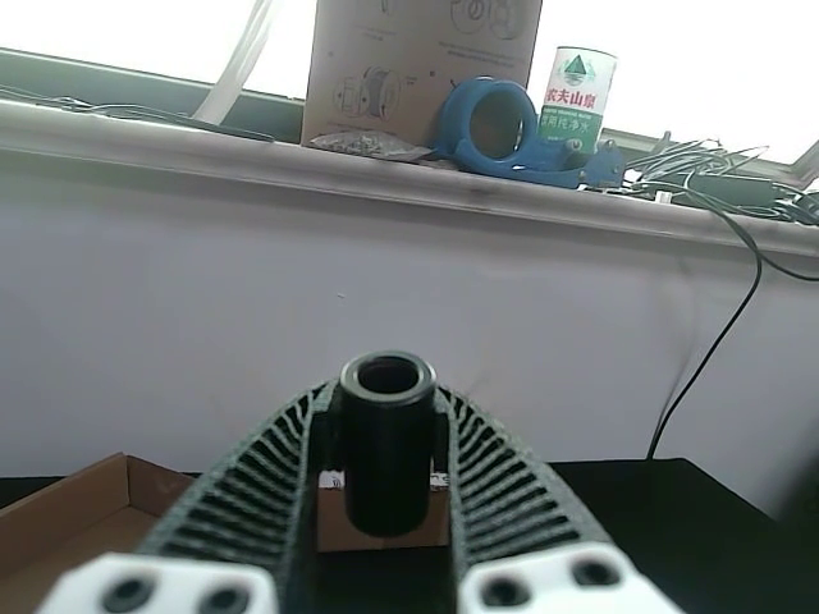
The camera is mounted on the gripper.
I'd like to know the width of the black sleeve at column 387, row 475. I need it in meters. roughly 0.021 m
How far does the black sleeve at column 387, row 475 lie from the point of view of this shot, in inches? roughly 4.9 in
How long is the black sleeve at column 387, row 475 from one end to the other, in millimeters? roughly 42 mm
